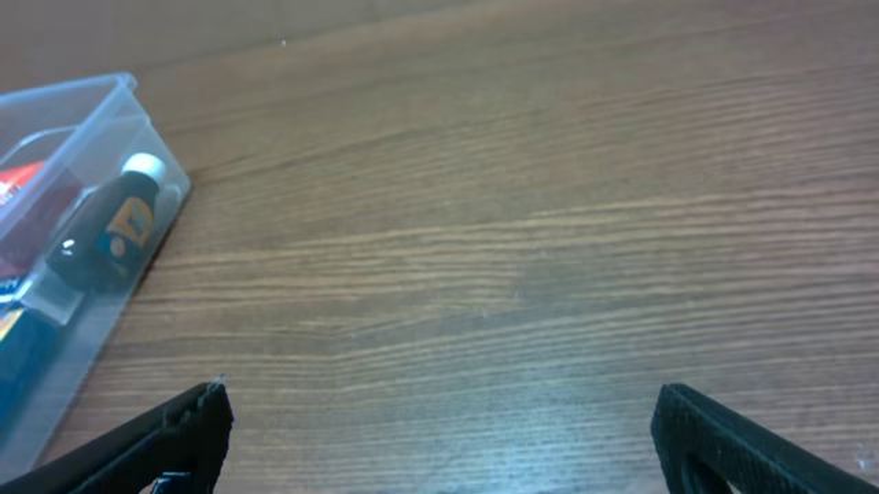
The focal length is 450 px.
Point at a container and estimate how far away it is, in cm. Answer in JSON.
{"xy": [92, 177], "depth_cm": 30.7}
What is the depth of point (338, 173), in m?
0.372
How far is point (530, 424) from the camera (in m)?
0.212
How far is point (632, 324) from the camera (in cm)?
23.5
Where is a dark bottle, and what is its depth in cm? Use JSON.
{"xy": [96, 254], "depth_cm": 30.0}
